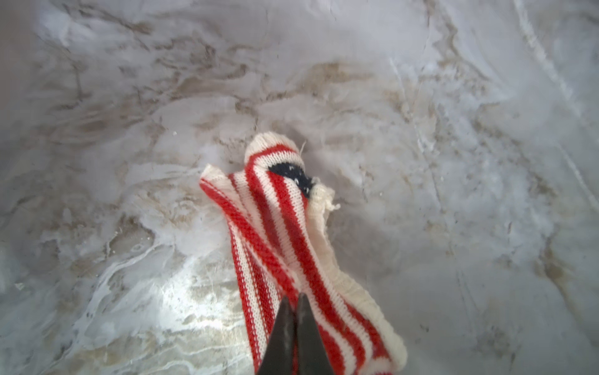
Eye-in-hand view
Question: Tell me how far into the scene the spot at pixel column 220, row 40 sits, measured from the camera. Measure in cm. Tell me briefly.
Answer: From the lens, the spot at pixel column 220, row 40 is about 19.9 centimetres away.

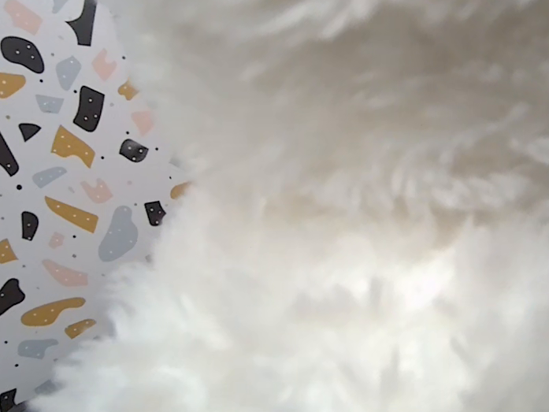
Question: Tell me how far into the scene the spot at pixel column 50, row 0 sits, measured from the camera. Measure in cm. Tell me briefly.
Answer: From the lens, the spot at pixel column 50, row 0 is about 62.6 centimetres away.

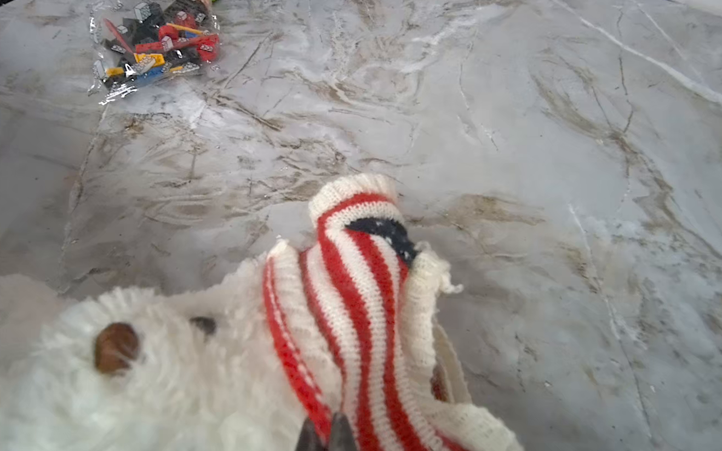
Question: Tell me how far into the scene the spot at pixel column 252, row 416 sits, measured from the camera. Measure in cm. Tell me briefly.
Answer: From the lens, the spot at pixel column 252, row 416 is about 11.1 centimetres away.

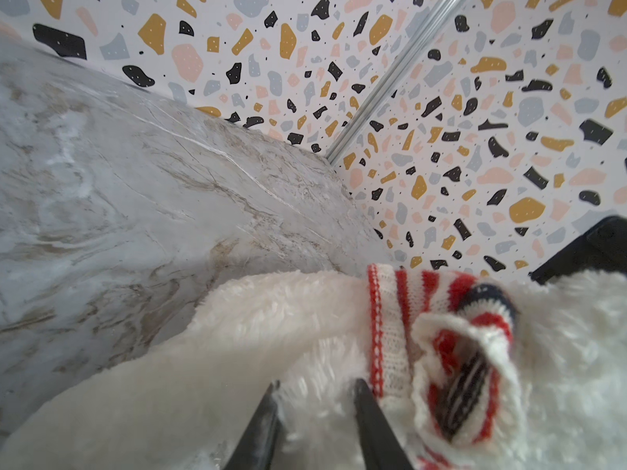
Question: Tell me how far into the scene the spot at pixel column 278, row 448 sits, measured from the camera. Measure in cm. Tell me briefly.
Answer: From the lens, the spot at pixel column 278, row 448 is about 6.6 centimetres away.

